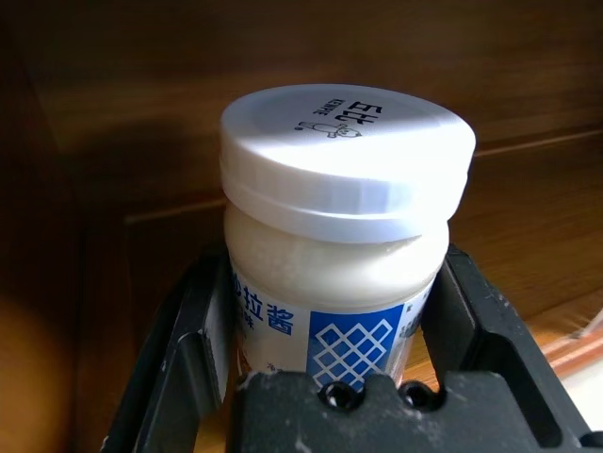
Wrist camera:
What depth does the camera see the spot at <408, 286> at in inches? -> 3
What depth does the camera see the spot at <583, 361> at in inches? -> 6
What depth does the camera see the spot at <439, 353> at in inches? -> 3
